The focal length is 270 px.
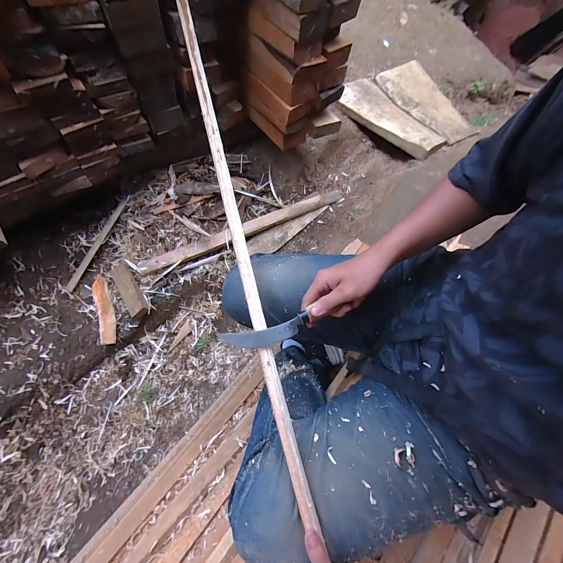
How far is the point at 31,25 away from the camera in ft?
2.017

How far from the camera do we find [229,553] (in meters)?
0.445

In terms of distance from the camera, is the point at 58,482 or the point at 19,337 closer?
the point at 58,482

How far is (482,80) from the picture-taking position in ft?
5.750

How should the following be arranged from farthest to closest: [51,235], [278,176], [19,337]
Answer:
1. [278,176]
2. [51,235]
3. [19,337]

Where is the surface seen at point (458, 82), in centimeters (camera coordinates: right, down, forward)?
(110.4, -124.0, 170.9)

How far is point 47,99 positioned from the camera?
0.709m

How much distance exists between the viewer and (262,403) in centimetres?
55.7

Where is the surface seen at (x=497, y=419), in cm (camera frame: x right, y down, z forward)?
(21.0, 13.4, 26.6)

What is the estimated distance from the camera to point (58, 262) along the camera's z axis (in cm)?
100.6

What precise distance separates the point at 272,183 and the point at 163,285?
686 mm

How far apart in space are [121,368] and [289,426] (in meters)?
0.837

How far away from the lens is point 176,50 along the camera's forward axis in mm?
823

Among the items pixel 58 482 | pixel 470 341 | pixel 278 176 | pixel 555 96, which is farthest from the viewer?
pixel 278 176

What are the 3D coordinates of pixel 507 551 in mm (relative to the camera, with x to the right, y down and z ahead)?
(347, 414, 422)

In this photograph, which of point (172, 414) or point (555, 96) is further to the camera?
point (172, 414)

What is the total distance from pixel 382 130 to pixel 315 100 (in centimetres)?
61.7

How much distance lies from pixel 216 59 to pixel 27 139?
614 millimetres

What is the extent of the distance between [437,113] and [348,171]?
0.607 m

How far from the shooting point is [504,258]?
255 mm

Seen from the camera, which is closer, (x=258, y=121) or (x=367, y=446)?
(x=367, y=446)

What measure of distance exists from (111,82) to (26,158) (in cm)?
32.4

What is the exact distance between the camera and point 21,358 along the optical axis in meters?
0.880
